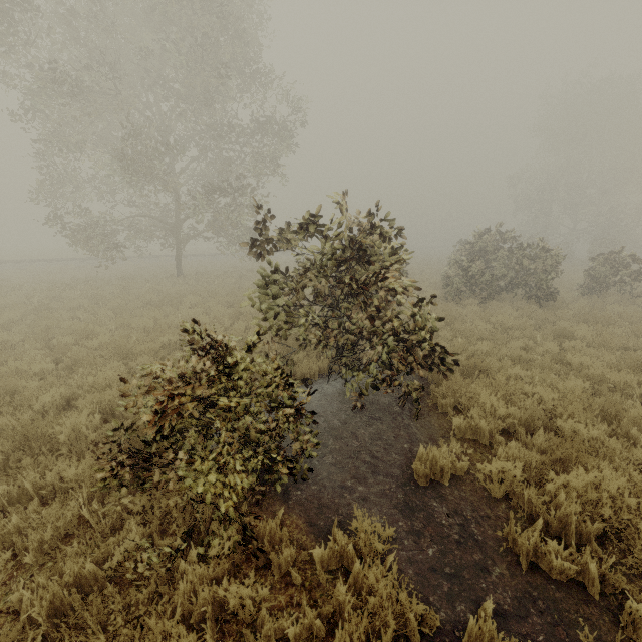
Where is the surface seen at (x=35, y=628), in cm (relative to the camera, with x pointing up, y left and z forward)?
(-250, 232, 261)

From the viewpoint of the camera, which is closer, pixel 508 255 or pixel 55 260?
pixel 508 255

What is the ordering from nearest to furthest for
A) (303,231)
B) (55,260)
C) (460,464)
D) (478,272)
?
1. (460,464)
2. (303,231)
3. (478,272)
4. (55,260)

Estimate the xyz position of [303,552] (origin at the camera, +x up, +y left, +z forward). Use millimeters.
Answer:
(-2368, 180, 3287)

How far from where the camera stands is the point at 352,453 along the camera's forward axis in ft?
16.2

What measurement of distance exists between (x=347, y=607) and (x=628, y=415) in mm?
5197

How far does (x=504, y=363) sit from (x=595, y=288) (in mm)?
11971

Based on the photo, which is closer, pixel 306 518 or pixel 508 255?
pixel 306 518

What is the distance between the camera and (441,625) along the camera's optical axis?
9.09ft

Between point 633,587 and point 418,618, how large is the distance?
1.96 m

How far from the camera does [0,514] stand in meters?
3.65

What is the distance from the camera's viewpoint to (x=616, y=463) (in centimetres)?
422

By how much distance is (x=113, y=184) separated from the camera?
19438mm

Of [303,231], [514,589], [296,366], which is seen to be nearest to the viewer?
[514,589]

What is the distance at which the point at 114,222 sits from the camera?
18.7 m

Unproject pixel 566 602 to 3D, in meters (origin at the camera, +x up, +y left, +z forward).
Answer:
(-2.58, -2.25, 2.94)

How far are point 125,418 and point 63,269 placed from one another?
2516cm

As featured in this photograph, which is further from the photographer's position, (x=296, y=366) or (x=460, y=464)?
(x=296, y=366)

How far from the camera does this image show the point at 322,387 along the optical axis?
7098mm

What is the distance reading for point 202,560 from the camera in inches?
129

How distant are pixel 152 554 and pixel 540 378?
7227 millimetres

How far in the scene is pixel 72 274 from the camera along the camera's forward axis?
72.1 ft

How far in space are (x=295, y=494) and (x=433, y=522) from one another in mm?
1705
